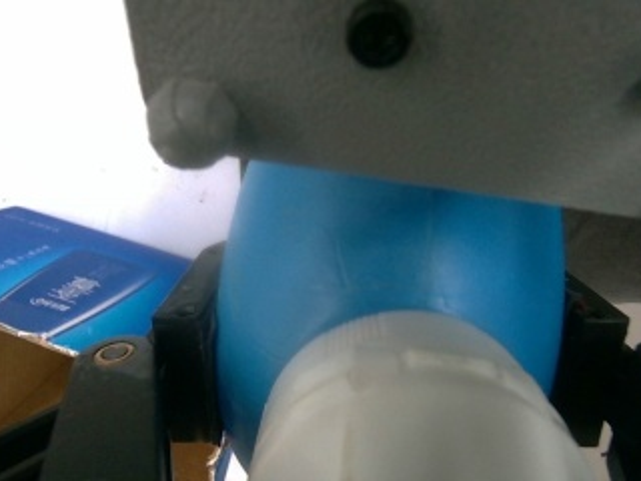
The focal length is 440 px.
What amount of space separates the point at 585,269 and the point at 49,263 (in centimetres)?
51.0

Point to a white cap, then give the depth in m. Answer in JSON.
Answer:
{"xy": [419, 399], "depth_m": 0.049}

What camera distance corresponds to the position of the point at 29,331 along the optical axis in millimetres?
234

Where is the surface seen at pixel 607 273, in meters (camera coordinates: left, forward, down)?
(-0.311, 0.466, 0.036)

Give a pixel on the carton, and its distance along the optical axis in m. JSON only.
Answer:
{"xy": [29, 281], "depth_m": 0.277}

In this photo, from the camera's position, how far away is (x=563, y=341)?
0.08 meters

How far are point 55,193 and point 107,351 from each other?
363mm

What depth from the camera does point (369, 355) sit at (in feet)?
0.18

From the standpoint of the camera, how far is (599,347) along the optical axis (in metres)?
0.08

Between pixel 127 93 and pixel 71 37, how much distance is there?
57 millimetres

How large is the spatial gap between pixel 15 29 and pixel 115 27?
0.08 metres

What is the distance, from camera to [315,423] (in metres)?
0.05

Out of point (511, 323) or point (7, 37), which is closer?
point (511, 323)

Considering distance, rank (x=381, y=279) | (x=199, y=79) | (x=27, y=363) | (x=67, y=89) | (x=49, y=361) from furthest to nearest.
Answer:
(x=67, y=89) → (x=49, y=361) → (x=27, y=363) → (x=381, y=279) → (x=199, y=79)

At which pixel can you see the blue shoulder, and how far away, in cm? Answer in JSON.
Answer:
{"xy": [389, 261], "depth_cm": 6.8}

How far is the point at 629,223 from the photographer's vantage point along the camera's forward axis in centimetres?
44.6

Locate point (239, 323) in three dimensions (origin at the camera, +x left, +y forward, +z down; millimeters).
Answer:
(14, 75, 14)

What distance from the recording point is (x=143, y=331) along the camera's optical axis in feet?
0.87

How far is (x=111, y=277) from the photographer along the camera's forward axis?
1.020ft

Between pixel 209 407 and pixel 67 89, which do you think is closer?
pixel 209 407
